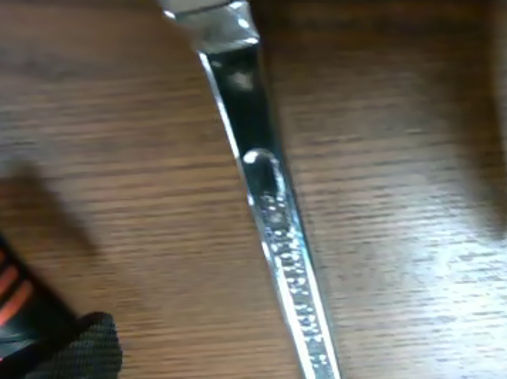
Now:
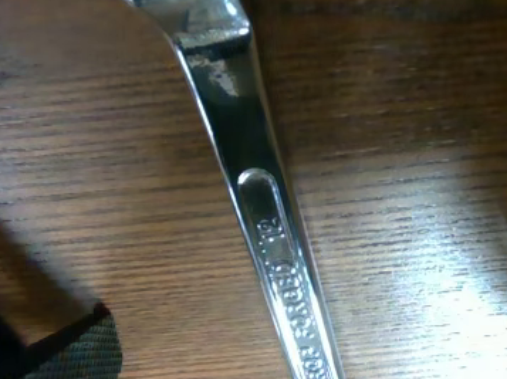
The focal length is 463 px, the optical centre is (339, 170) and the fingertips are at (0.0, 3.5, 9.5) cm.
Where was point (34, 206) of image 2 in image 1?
[81, 181]
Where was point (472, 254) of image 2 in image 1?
[440, 228]
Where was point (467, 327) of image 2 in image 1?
[439, 294]
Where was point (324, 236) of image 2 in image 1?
[316, 210]
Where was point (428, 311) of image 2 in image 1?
[405, 278]
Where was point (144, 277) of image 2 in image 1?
[166, 243]
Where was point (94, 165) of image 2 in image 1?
[132, 147]
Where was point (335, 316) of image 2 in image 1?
[326, 282]
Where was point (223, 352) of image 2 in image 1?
[230, 313]
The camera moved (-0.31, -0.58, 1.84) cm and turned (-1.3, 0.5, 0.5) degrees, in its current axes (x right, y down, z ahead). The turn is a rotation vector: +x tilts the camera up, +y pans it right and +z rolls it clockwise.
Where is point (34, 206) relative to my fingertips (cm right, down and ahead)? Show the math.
In image 1: (81, 181)
Lens distortion: small
Corrected for the turn = (81, 181) rotated by (1.3, -0.5, -0.5) degrees = (76, 173)
Parallax in x = 76 - 34 = 42 px
Pixels from centre = 76 - 339 = -263 px
Depth = (focal length * move right - pixels from centre * move ahead) / parallax = (463 * (-0.31) - (-263) * 1.84) / 42 = (-143.53 - (-483.92)) / 42 = 340.39 / 42 = 8.1 cm
Right of the camera = (x - centre x) * depth / focal length = (34 - 339) * 8.1 / 463 = -5.3 cm
Down from the camera = (y - centre y) * depth / focal length = (206 - 170) * 8.1 / 463 = 0.6 cm
Offset = (right, down, depth) - fingertips = (-5.3, 0.6, 8.1) - (0.0, 3.5, 9.5) = (-5.3, -2.9, -1.4) cm
Between the fingers? no
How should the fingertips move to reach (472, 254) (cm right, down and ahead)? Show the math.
In image 1: (440, 228)
Lens distortion: small
Corrected for the turn = (440, 228) rotated by (1.3, -0.5, -0.5) degrees = (436, 216)
Parallax in y = 216 - 254 = -38 px
Pixels from centre = 216 - 170 = 46 px
Depth = (focal length * move down - pixels from centre * move ahead) / parallax = (463 * (-0.58) - 46 * 1.84) / (-38) = (-268.54 - 84.64) / (-38) = -353.18 / (-38) = 9.3 cm
Right of the camera = (x - centre x) * depth / focal length = (472 - 339) * 9.3 / 463 = 2.7 cm
Down from the camera = (y - centre y) * depth / focal length = (254 - 170) * 9.3 / 463 = 1.7 cm
Offset = (right, down, depth) - fingertips = (2.7, 1.7, 9.3) - (0.0, 3.5, 9.5) = (2.7, -1.8, -0.2) cm
Between the fingers? maybe
